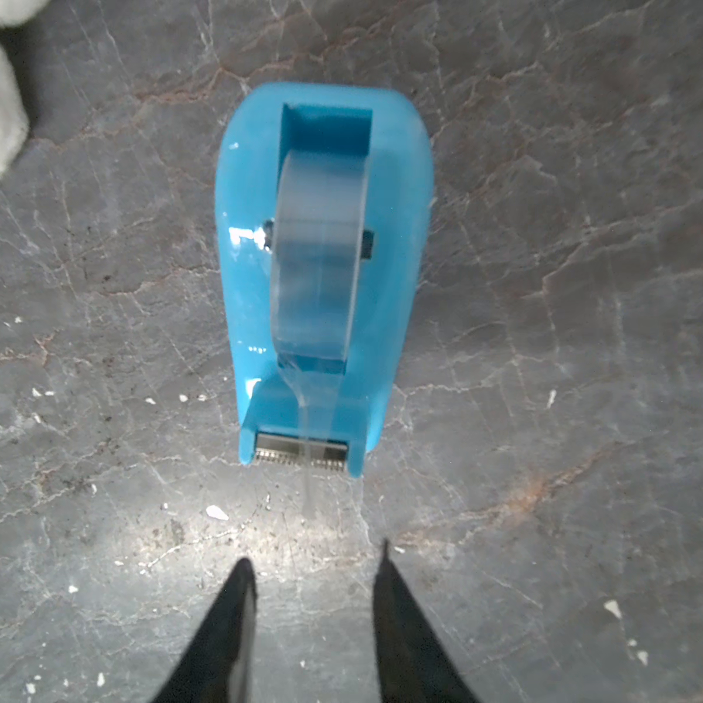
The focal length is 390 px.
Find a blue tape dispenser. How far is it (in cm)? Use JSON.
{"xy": [326, 162], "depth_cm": 9.1}
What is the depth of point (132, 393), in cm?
15.4
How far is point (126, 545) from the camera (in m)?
0.167
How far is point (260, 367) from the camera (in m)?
0.120
